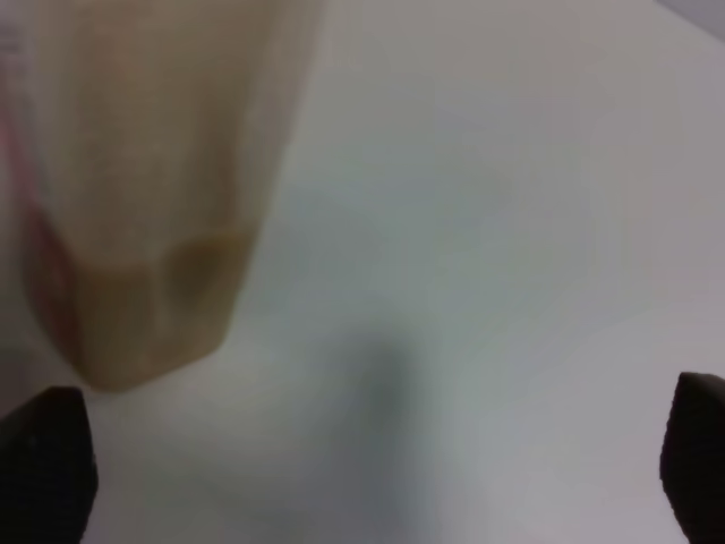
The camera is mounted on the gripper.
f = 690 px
Which one is more distant from the lens: the surface at (82, 481) or the surface at (10, 478)? Answer in a sentence.
Of the surface at (82, 481) and the surface at (10, 478), the more remote from the camera is the surface at (82, 481).

Camera distance of the surface at (27, 479)? Answer in a sentence.
Along the camera's viewing axis, the surface at (27, 479) is 3.9 inches out.

What's the depth of the surface at (28, 445) in this frame? Answer in a sentence.
Measured from the camera, the surface at (28, 445) is 3.9 inches away.

